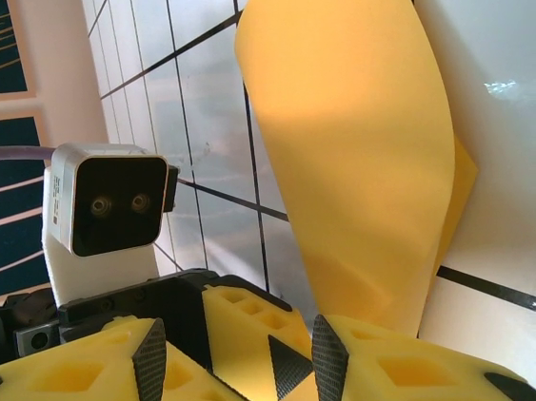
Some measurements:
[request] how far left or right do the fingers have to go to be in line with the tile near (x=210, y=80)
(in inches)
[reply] left 0.6 inches
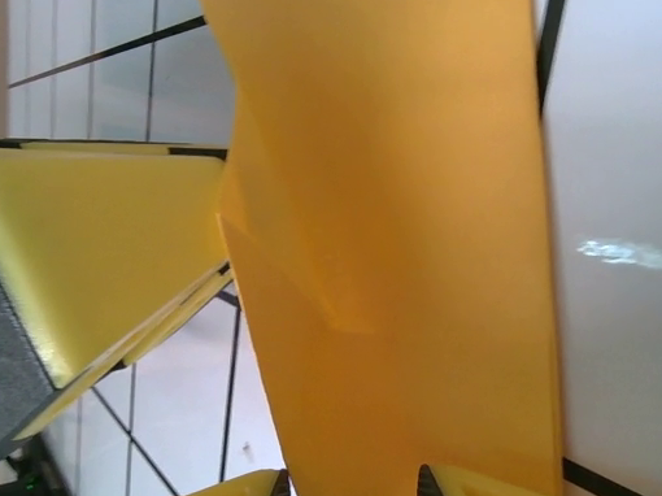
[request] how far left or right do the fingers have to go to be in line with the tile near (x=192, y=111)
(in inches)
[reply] left 2.5 inches
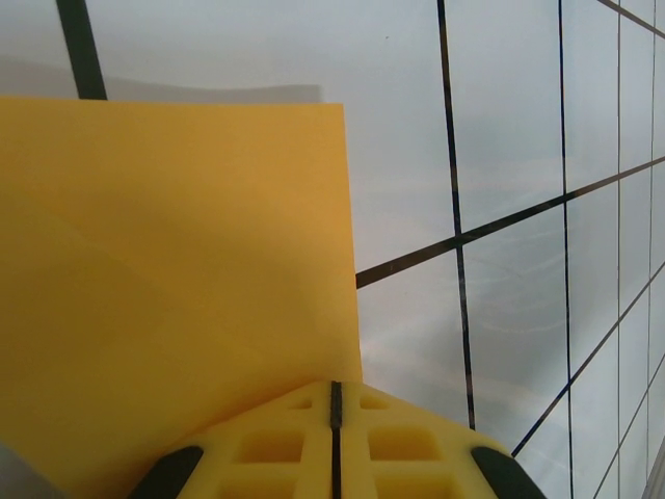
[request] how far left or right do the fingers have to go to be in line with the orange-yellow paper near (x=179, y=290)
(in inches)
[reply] left 1.0 inches
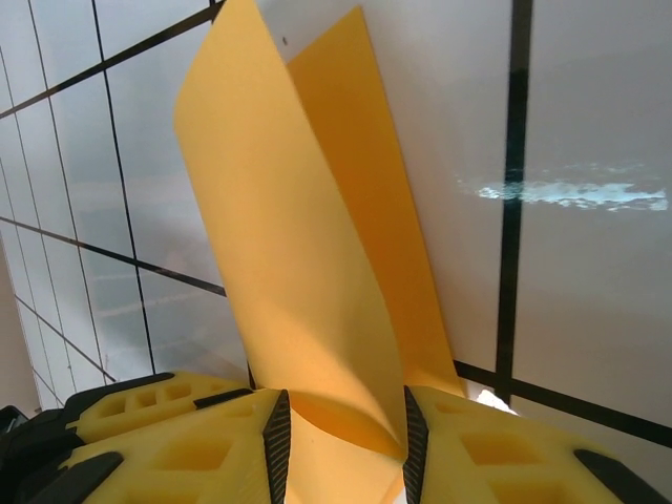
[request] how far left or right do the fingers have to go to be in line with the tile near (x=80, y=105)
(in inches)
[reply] left 5.8 inches
